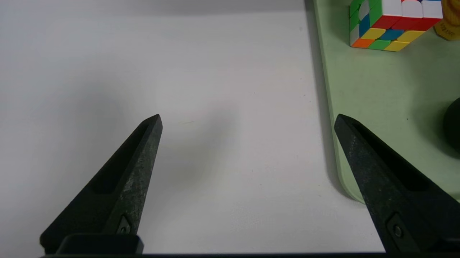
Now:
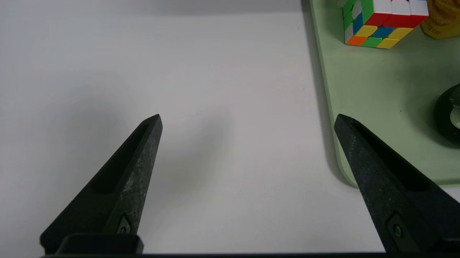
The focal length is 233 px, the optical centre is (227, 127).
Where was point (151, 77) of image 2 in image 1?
[145, 81]
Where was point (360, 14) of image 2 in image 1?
[368, 15]
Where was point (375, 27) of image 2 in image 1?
[383, 30]
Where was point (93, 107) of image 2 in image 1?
[86, 112]
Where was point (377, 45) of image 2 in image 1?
[385, 47]
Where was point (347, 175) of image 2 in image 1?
[347, 188]
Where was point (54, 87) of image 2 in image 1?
[47, 91]
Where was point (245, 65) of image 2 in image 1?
[243, 69]
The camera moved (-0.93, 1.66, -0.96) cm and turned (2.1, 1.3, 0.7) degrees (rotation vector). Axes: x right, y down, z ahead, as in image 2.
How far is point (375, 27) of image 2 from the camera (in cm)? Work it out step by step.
In image 1: (383, 30)
Lens distortion: small
Corrected for the turn = (383, 30) rotated by (-2.1, -1.3, -0.7) degrees = (372, 39)
Disparity in y = 39 - 27 = 12 px
Pixels from centre = 39 - 127 = -88 px
Depth = (focal length * move down - pixels from centre * move ahead) / disparity = (233 * 1.66 - (-88) * (-0.96)) / 12 = (386.78 - 84.48) / 12 = 302.3 / 12 = 25.2 cm
